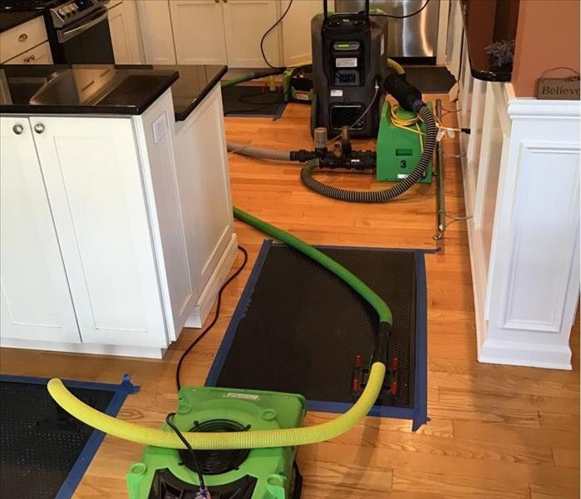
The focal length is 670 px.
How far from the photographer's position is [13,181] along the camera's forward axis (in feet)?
6.43

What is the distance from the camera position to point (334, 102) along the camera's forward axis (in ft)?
12.6

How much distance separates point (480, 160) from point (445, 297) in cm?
60

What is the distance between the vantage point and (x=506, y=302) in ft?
6.95

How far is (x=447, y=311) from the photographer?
2490 mm

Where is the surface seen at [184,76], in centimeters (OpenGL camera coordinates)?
(-37, 61, -238)

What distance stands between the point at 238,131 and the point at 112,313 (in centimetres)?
224

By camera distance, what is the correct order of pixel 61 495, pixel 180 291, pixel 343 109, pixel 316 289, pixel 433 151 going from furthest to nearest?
pixel 343 109
pixel 433 151
pixel 316 289
pixel 180 291
pixel 61 495

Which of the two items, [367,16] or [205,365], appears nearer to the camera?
[205,365]

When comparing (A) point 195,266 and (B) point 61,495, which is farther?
(A) point 195,266

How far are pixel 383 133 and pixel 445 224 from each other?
601 millimetres

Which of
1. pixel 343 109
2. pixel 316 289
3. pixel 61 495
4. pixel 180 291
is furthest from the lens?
pixel 343 109

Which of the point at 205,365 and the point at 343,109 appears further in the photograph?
the point at 343,109

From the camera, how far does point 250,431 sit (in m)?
1.58

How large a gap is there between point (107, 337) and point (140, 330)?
0.13 meters

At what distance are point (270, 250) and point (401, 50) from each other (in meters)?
2.72

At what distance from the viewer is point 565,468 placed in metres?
1.84

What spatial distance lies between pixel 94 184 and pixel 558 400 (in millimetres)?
1537

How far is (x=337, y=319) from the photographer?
8.07ft

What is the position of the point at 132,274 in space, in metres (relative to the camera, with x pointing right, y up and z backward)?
(-0.49, -0.08, -2.08)

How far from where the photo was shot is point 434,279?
268 cm

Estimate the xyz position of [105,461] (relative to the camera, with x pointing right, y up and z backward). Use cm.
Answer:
(-53, -61, -193)

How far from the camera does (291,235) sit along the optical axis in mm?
2914
